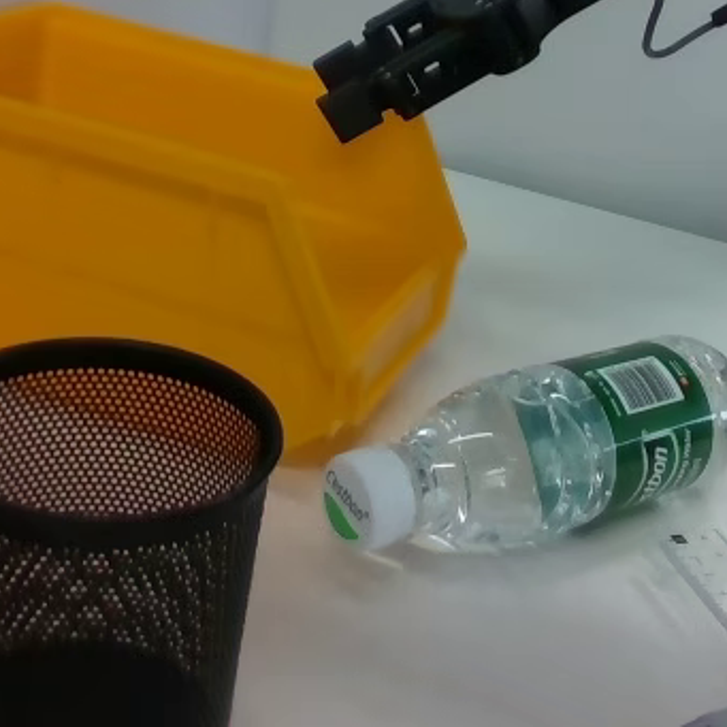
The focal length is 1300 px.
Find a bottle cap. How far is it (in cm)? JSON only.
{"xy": [369, 491], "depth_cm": 40.5}
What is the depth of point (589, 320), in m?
0.654
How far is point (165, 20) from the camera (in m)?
0.716
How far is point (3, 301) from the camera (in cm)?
48.4
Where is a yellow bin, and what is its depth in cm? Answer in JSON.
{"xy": [71, 173], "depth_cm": 45.1}
